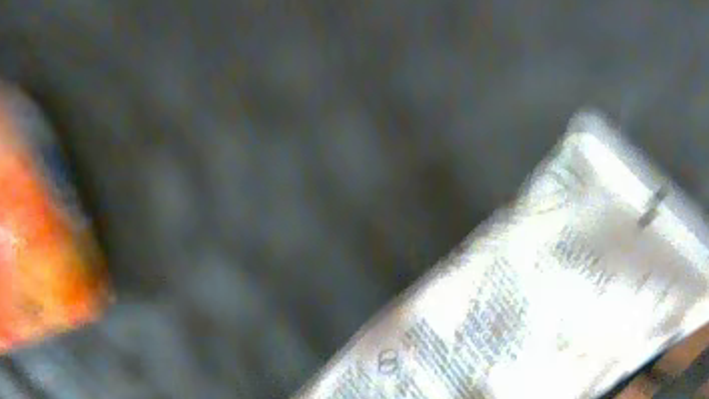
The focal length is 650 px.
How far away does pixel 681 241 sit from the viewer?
0.183 meters

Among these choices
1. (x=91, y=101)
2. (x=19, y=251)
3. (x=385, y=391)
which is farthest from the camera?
(x=91, y=101)

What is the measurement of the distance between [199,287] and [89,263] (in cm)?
3.7

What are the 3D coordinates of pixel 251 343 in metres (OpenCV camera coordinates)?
(-0.036, 0.051, 0.226)

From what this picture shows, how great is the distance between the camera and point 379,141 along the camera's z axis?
227mm

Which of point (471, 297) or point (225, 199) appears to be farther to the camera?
point (225, 199)

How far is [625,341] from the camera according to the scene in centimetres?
17.2

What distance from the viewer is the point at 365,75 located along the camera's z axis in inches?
8.92

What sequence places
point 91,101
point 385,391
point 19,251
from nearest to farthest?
1. point 385,391
2. point 19,251
3. point 91,101

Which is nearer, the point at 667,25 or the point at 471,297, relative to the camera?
the point at 471,297

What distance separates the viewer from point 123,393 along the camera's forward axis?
221 mm

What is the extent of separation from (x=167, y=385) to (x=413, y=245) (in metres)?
0.099

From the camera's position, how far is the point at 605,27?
228 mm

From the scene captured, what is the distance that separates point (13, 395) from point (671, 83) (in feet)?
0.826

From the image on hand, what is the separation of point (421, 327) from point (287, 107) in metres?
0.095

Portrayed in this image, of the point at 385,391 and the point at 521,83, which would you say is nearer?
the point at 385,391

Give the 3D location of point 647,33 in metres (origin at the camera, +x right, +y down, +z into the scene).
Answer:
(0.102, -0.058, 0.229)

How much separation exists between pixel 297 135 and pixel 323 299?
5.7 centimetres

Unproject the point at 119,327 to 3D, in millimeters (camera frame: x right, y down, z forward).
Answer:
(-80, 44, 221)

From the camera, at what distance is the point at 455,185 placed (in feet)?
0.747

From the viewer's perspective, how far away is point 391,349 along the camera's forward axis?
0.171m

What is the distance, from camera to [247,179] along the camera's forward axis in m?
0.225
